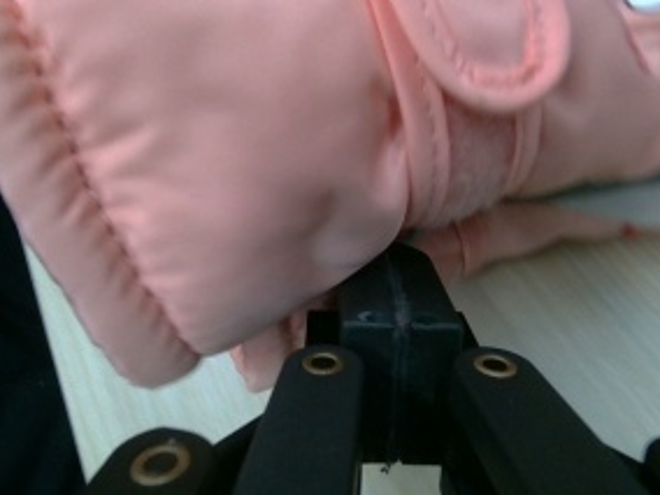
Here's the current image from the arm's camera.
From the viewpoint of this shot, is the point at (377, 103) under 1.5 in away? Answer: No.
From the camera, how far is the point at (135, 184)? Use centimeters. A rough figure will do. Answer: Around 7 cm.
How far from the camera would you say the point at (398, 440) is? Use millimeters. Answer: Around 80 mm.
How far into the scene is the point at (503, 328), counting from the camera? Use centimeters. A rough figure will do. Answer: Around 13 cm.
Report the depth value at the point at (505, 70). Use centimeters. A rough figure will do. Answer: Around 7 cm.
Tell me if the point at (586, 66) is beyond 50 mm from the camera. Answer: Yes.
